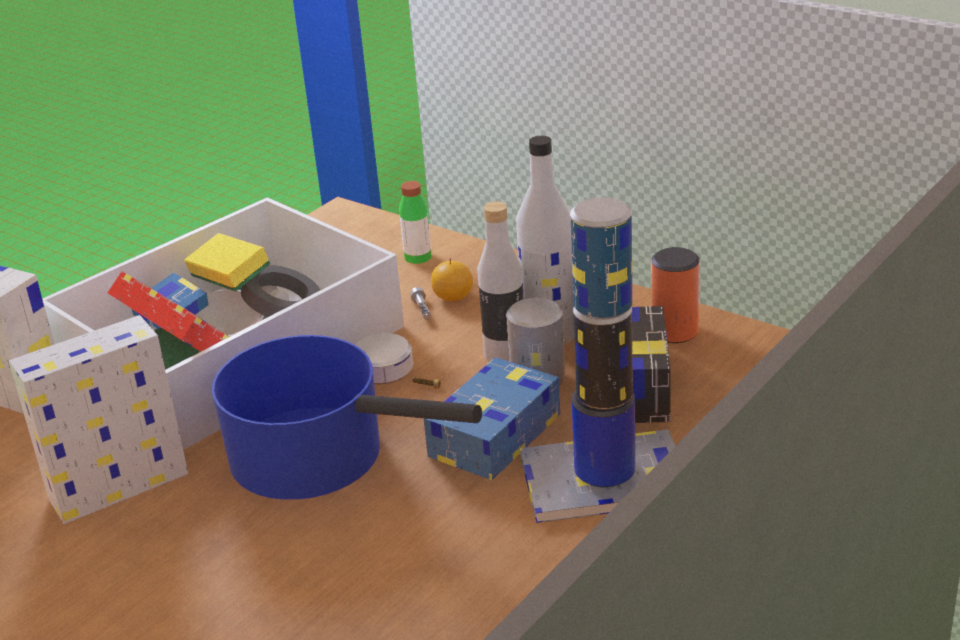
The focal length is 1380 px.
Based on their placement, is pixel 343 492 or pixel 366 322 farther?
pixel 366 322

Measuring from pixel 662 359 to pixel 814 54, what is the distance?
56.7 cm

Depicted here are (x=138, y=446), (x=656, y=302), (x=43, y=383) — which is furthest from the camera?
(x=656, y=302)

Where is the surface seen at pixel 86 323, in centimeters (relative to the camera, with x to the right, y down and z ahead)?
(-56.4, 0.5, 197.7)

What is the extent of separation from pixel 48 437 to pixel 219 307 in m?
0.479

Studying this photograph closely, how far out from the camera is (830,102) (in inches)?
79.78

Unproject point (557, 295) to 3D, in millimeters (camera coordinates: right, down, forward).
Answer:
(107, -34, 1904)

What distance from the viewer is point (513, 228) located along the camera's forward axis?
2.539 metres

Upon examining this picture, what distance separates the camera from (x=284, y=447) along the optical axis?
64.79 inches

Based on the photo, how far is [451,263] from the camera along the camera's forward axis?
2054 mm

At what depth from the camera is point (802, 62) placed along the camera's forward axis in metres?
2.025

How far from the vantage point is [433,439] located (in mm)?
1722

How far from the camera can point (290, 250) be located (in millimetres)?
2151

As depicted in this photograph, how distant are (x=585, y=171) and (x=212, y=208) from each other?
2278 mm

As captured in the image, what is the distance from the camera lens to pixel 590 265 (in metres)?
1.491

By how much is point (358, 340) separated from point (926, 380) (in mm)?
788

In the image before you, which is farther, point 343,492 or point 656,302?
point 656,302
